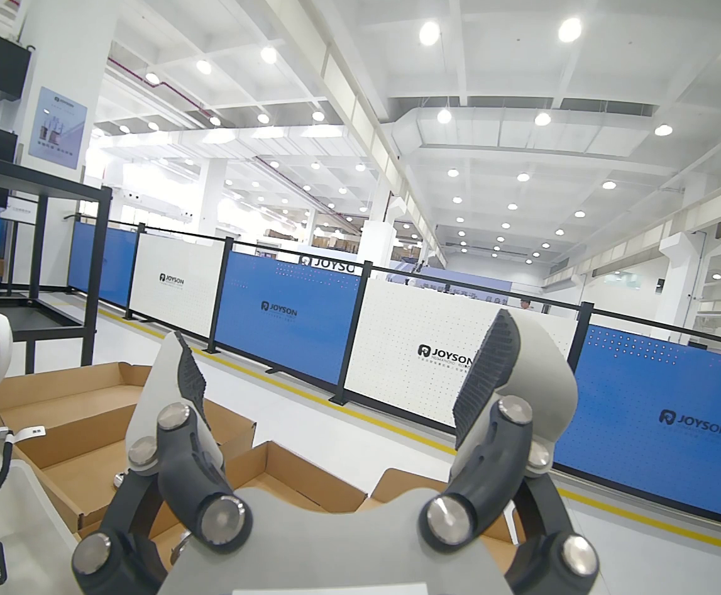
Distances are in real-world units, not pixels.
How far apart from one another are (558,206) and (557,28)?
142.27 inches

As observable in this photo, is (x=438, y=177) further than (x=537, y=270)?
No

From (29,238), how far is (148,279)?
1.483 metres

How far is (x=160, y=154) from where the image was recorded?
538.4 cm

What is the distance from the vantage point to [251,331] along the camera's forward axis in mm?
2395

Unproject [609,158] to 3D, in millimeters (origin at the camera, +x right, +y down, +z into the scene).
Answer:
(3334, -1853, 3990)

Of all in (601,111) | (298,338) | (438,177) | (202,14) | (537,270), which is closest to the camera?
(298,338)

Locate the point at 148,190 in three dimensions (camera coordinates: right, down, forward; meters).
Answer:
(-4.229, -2.077, 5.673)

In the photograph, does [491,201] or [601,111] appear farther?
[491,201]

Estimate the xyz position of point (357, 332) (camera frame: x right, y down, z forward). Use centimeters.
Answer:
(-5.0, 27.3, 211.3)

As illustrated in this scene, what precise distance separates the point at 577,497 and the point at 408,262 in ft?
16.716

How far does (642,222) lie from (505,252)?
250.5 centimetres

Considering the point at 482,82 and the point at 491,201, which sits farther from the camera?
the point at 491,201

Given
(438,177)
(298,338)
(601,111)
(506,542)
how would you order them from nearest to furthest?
(506,542), (298,338), (601,111), (438,177)

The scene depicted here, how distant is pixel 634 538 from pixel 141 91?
6388 millimetres

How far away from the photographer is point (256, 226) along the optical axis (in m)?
6.267

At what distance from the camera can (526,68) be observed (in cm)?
298.7

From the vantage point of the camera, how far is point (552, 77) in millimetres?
3004

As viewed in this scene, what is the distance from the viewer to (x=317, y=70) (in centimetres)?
279.4

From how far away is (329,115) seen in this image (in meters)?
3.977

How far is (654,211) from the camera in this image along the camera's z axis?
194.18 inches

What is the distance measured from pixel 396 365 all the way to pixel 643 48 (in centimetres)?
350.4

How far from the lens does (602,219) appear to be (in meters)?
5.690
